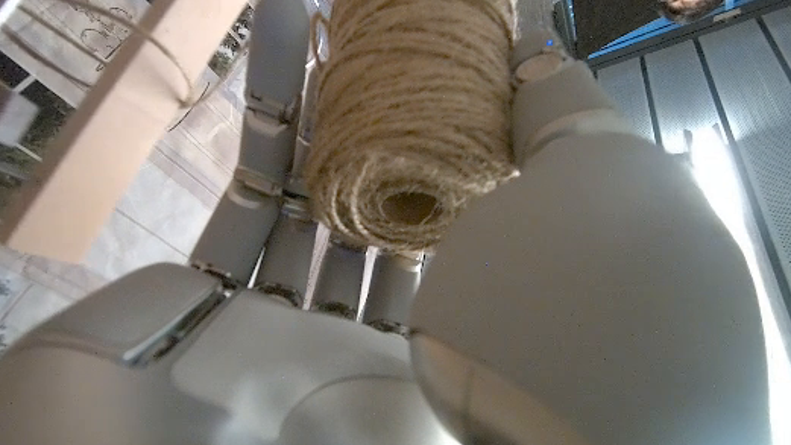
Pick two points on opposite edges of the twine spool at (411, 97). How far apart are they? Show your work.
Actual size: about 5.1 cm
Endpoints: (319, 97), (510, 97)
Apparent size = 510 - 319 = 191 px
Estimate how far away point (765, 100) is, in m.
1.251
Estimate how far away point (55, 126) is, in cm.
41.7
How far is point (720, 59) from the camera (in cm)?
142.0
